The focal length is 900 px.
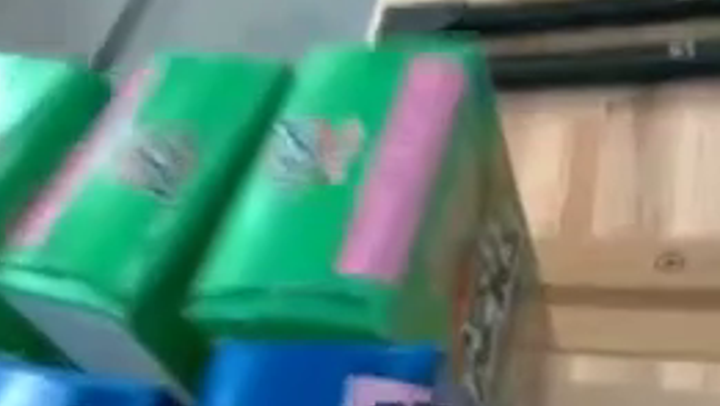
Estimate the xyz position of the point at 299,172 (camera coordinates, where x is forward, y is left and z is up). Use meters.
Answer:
(0.168, 0.012, 0.005)

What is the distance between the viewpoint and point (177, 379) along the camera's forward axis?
0.183 meters

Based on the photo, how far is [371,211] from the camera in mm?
156

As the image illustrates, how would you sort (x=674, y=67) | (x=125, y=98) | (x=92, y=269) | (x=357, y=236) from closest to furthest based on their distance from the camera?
(x=357, y=236), (x=92, y=269), (x=125, y=98), (x=674, y=67)

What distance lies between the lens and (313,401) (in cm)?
13.3

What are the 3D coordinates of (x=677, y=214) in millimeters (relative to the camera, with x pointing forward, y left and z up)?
(492, -172, -7)

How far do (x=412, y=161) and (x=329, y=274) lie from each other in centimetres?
2.7

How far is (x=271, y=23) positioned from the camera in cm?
225.5

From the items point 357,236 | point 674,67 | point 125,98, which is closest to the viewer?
point 357,236

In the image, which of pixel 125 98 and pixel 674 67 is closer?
pixel 125 98

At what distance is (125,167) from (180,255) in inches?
0.98

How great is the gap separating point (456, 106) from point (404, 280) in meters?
0.039

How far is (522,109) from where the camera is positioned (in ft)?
1.906

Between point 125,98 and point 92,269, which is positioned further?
point 125,98

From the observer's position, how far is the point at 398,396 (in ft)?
0.429

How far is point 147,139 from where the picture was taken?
19.2cm

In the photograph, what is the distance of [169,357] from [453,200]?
0.215ft

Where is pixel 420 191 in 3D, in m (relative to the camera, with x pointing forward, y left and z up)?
(0.160, -0.011, 0.002)

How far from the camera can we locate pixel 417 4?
65.2 cm

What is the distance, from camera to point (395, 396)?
13.1 centimetres

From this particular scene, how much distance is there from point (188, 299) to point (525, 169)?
1.291 ft

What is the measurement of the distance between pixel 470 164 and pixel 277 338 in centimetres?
5.4
